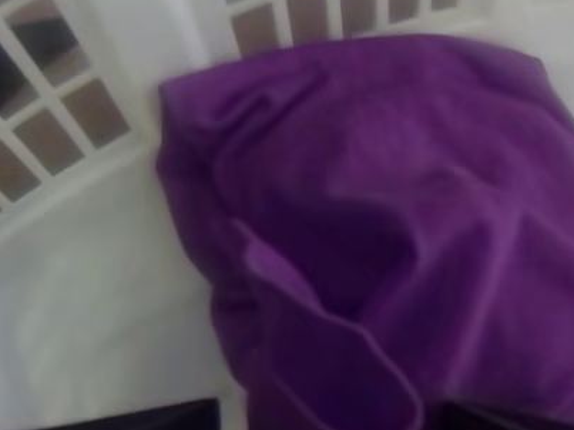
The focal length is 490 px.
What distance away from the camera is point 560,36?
0.187 meters

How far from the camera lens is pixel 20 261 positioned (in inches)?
6.71

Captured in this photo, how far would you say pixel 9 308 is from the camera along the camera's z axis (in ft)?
0.544

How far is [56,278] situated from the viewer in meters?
0.169

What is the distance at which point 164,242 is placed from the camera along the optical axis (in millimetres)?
172

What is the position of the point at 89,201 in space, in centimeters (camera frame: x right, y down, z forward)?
(-7.5, -0.7, 17.6)

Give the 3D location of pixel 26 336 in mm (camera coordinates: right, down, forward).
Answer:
(-100, 42, 164)

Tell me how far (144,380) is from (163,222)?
0.056m

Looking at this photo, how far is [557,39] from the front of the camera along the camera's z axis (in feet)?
0.613

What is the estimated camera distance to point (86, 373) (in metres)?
0.160

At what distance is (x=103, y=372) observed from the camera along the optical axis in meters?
0.160

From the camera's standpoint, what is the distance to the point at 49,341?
0.163m

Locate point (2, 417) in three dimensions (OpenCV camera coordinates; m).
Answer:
(-0.111, 0.072, 0.153)
